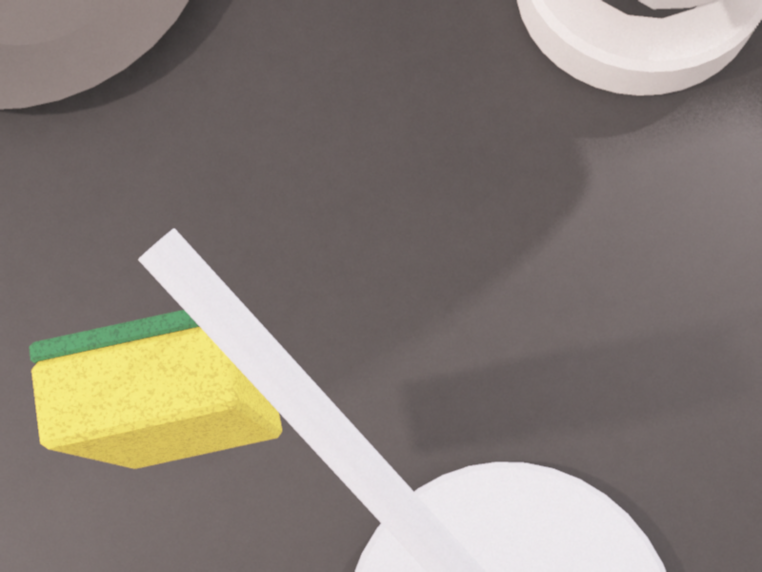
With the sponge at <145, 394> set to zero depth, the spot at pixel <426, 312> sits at 21.6 centimeters.
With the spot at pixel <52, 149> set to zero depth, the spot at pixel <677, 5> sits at -8.2 centimeters.
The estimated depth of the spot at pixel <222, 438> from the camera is 33.2 centimeters.
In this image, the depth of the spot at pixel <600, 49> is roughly 48.9 centimeters.
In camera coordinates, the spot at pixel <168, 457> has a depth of 35.0 centimeters.
